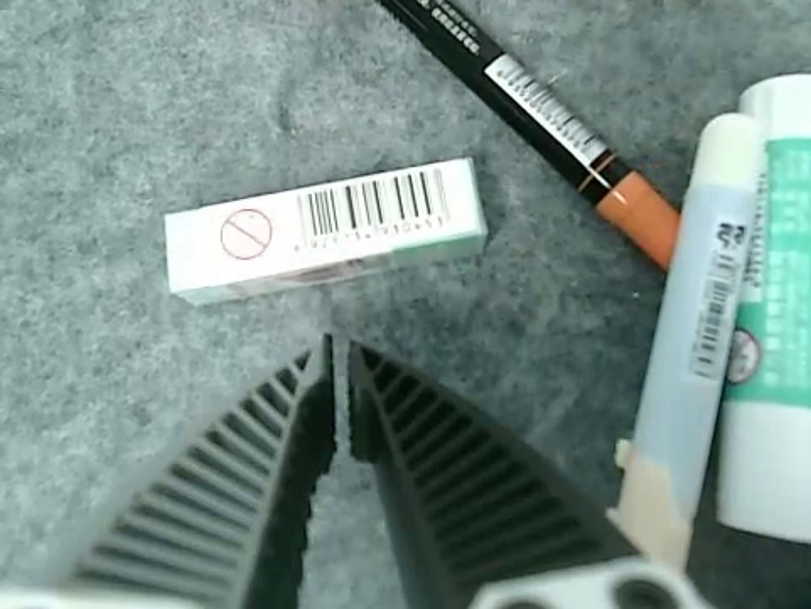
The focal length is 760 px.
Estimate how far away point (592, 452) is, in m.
0.144
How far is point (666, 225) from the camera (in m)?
0.144
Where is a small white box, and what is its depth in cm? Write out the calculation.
Location: (339, 230)
Opposite edges: (168, 262), (480, 204)
Span in pixels = √((480 - 168)² + (262 - 204)²) = 317 px
Physical span ≈ 5.9 cm
Depth = focal length · physical span / span in pixels = 760 · 5.9 / 317 = 14.1 cm
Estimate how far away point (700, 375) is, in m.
0.129
